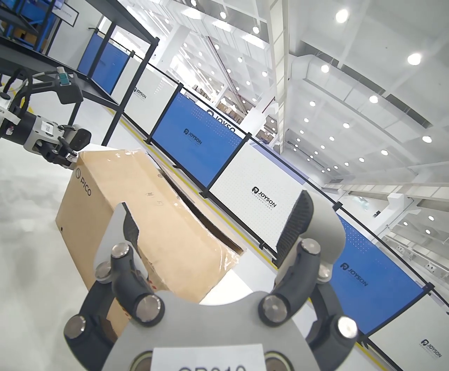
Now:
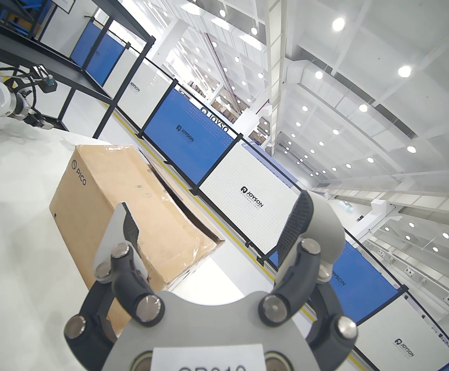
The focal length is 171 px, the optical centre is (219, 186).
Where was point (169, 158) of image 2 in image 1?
[178, 162]
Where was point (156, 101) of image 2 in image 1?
[162, 106]
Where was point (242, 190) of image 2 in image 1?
[254, 191]
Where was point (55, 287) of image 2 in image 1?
[63, 309]
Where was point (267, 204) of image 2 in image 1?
[280, 204]
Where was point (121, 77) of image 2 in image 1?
[127, 83]
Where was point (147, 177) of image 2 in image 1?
[158, 183]
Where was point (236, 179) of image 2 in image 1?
[247, 179]
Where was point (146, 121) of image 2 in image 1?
[154, 126]
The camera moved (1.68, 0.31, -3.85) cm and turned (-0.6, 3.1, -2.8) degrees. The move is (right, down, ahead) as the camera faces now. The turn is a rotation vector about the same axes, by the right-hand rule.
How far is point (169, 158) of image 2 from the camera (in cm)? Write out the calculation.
In image 1: (178, 162)
Lens distortion: small
Without the rotation = (178, 162) rotated by (0.6, -3.1, 2.8) degrees = (169, 158)
Shift in x = 169 − 169 = 0 px, too small to triangulate
Depth ≈ 286.6 cm
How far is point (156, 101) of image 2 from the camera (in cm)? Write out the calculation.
In image 1: (162, 106)
Lens distortion: small
Without the rotation = (162, 106) rotated by (0.6, -3.1, 2.8) degrees = (155, 99)
Shift in y = 99 − 101 = -2 px, too small to triangulate
Depth ≈ 282.9 cm
